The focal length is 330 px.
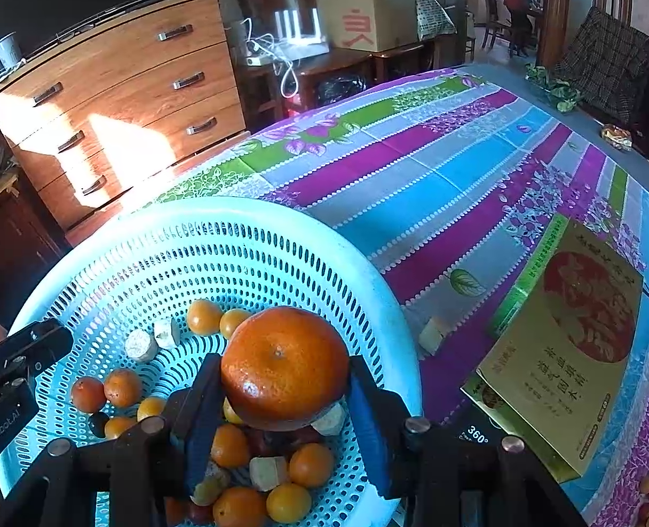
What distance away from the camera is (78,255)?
0.835ft

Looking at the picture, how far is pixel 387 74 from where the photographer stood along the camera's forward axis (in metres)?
1.335

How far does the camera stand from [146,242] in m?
0.289

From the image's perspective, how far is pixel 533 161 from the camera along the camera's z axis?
0.536m

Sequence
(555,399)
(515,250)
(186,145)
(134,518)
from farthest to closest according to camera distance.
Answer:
(186,145), (515,250), (555,399), (134,518)

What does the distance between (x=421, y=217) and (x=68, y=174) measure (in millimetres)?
1007

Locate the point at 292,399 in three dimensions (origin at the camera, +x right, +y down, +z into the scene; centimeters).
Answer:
(-0.9, 4.3, 9.7)

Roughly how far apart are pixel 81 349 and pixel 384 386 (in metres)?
0.298

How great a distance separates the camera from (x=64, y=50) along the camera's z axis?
55.0cm

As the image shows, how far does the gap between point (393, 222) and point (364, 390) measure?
0.354 metres

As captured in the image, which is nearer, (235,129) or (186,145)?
(186,145)

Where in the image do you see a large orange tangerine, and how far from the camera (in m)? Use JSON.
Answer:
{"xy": [286, 361], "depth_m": 0.100}

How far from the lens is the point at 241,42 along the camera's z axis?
1.004m

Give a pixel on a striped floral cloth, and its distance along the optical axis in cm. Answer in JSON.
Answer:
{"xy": [446, 165], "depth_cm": 51.0}

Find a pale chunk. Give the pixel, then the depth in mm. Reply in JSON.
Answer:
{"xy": [433, 335], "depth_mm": 301}

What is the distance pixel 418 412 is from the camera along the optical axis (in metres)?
0.169

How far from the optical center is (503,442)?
0.068 meters

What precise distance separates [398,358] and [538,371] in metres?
0.106

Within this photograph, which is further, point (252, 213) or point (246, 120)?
point (246, 120)

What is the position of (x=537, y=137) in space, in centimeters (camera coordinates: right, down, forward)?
(50.3, -29.5, 60.5)
